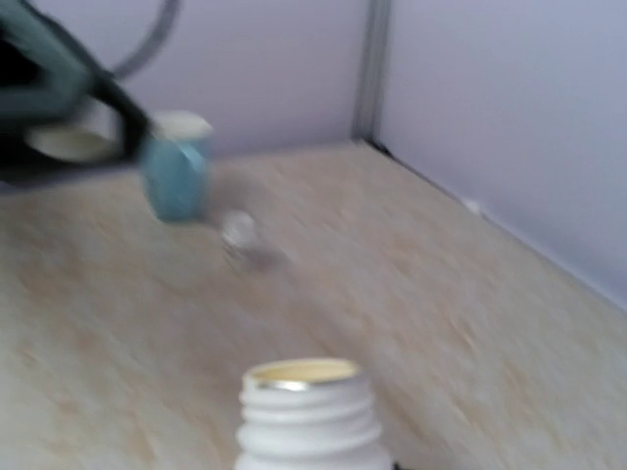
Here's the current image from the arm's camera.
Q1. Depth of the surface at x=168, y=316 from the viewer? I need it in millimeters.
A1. Approximately 449 millimeters.

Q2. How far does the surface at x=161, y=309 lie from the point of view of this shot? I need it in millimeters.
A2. Roughly 456 millimeters.

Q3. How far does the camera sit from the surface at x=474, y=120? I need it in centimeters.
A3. I'd say 71.6 centimeters.

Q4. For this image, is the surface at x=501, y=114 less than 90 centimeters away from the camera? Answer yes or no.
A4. yes

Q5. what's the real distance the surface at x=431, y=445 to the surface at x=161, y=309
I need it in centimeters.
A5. About 26.8 centimeters, straight-line.

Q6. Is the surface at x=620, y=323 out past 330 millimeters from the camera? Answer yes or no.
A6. yes

